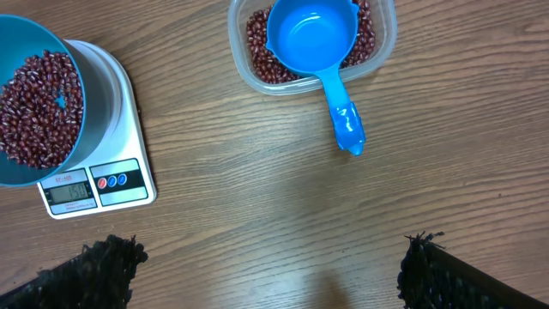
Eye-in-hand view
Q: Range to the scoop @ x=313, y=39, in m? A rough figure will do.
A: About 0.31 m.
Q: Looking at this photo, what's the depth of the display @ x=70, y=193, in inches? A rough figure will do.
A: 14 in from the camera.
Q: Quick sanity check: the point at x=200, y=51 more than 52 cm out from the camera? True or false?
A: false
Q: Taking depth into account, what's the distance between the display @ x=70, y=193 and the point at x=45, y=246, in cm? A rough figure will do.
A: It comes to 10 cm.
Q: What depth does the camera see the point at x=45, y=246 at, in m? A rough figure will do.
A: Roughly 0.39 m.
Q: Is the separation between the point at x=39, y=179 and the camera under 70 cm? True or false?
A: true
